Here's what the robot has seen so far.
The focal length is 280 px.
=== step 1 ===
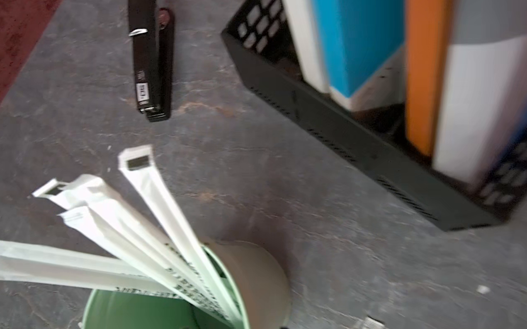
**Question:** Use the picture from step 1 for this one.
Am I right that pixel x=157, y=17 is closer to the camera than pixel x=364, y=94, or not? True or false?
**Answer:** False

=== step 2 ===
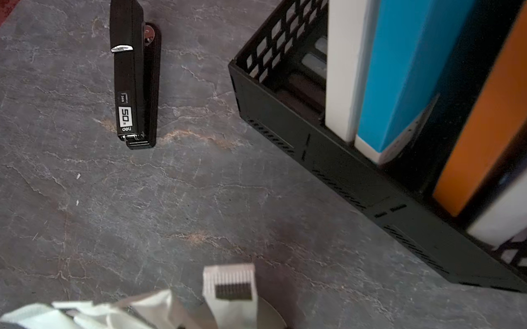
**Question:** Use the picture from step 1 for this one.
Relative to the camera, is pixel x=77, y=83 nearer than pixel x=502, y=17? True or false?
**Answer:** False

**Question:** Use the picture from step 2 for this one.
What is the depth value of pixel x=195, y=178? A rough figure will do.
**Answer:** About 0.30 m

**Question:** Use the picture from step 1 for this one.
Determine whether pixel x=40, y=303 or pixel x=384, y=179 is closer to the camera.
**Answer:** Pixel x=384, y=179

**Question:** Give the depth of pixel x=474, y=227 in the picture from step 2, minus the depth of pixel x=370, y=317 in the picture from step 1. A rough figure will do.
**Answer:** -0.08 m

